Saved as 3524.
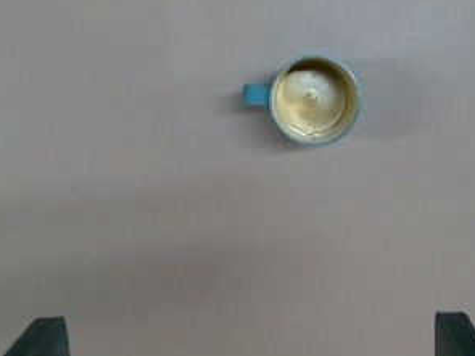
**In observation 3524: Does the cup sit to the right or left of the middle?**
right

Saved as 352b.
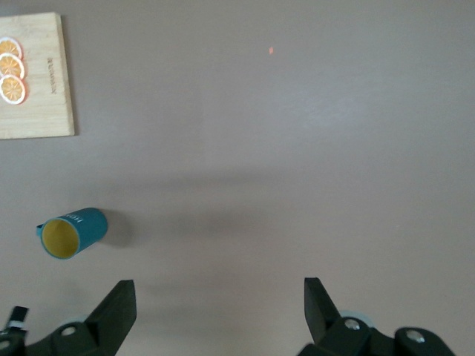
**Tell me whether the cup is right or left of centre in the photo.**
left

